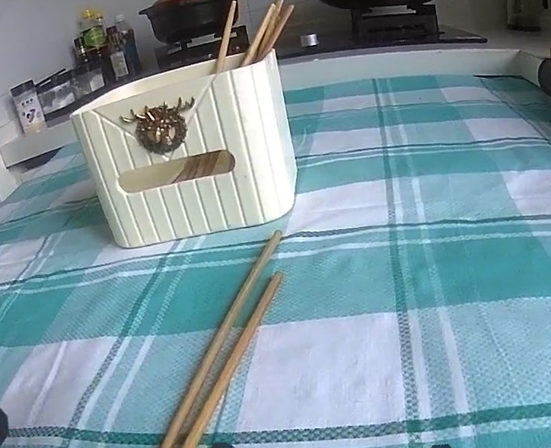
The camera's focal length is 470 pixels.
Operator: What's the distance from my viewpoint to the spot at pixel (23, 212)? Measure in inches.
Robot: 23.7 in.
Operator: Measure how far the spot at pixel (23, 212) and the spot at pixel (511, 391) are from each other. Measure in inches.
Robot: 25.0 in.
Operator: Estimate how far from the lens the spot at pixel (511, 385) is. Measure in inches.
Robot: 7.1 in.
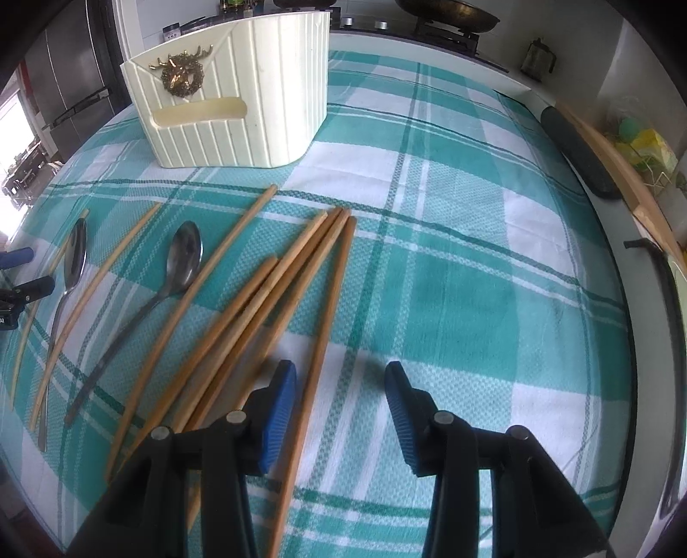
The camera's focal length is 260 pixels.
Operator: What's the distance from my viewpoint to the spot at pixel (264, 453)? Measure in inches.
Robot: 2.4 in.
Operator: Measure how far the spot at pixel (187, 237) and the spot at pixel (297, 430) are from each other. Measure in inches.
Robot: 4.7 in.
Operator: Estimate how far from the lens the spot at pixel (297, 430) is. Measure in inches.
Robot: 4.4 in.
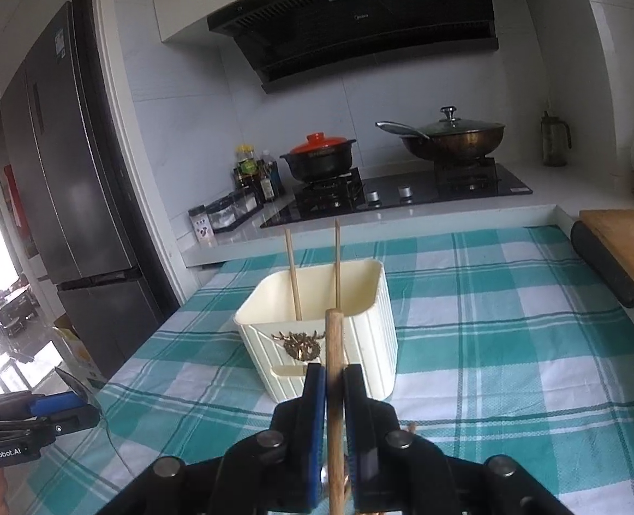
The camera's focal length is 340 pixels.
Operator: What's the distance from my viewpoint to the spot at pixel (223, 73)? Measure in inches.
Robot: 49.5 in.
Operator: Measure how far the spot at pixel (258, 113) and the spot at pixel (472, 362) are from each other. Measure in inches.
Robot: 50.6 in.
Operator: Estimate how far from the lens the spot at pixel (258, 113) is. Measure in inches.
Robot: 51.9 in.
